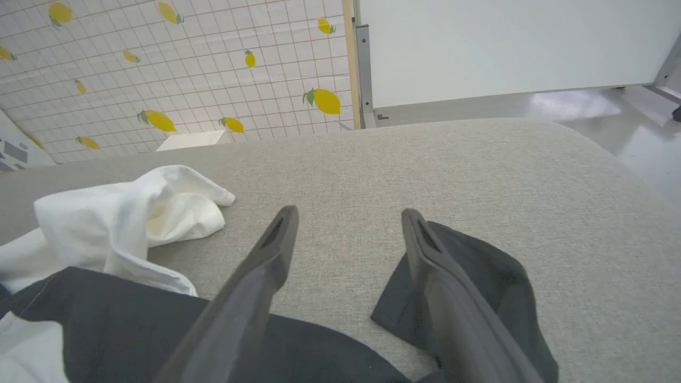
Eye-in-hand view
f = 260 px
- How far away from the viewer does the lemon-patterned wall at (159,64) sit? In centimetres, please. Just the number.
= 79.3
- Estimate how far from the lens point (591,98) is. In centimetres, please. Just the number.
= 104.2
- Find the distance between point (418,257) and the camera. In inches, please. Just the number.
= 3.4
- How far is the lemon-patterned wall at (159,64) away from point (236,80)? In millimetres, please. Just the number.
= 236
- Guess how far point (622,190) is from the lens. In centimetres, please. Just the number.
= 25.2
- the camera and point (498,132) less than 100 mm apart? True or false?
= false
